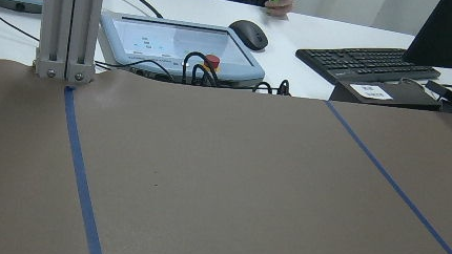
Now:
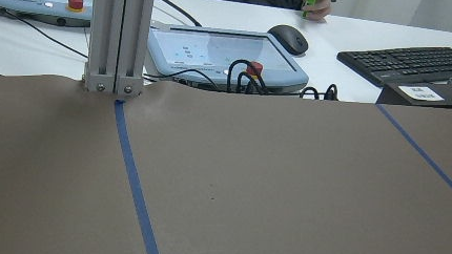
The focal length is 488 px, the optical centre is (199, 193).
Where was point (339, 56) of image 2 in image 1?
[297, 53]
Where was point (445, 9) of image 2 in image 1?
[406, 12]
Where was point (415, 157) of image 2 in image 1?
[357, 152]
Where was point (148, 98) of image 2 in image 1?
[100, 86]
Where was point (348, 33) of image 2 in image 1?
[309, 31]
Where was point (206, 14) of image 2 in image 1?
[169, 6]
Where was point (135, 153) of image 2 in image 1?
[82, 139]
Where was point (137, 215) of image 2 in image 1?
[79, 199]
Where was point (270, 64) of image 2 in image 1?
[228, 58]
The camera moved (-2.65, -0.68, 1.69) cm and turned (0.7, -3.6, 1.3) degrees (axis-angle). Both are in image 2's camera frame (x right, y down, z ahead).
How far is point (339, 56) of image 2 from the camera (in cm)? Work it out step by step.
Same point in image 1: (297, 53)
Lens distortion: small
Corrected for the turn = (297, 53) rotated by (-0.7, 3.6, -1.3) degrees = (326, 55)
Parallax in x = 326 - 339 = -13 px
Pixels from centre = 326 - 199 = 127 px
Depth = (focal length * move right - pixels from centre * move ahead) / parallax = (488 * (-2.65) - 127 * 1.69) / (-13) = (-1293.2 - 214.63) / (-13) = -1507.83 / (-13) = 116.0 cm
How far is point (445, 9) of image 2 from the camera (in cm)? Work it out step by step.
Same point in image 1: (406, 12)
Lens distortion: small
Corrected for the turn = (406, 12) rotated by (-0.7, 3.6, -1.3) degrees = (438, 9)
Parallax in x = 438 - 445 = -7 px, too small to triangulate
Estimated depth: about 215.6 cm
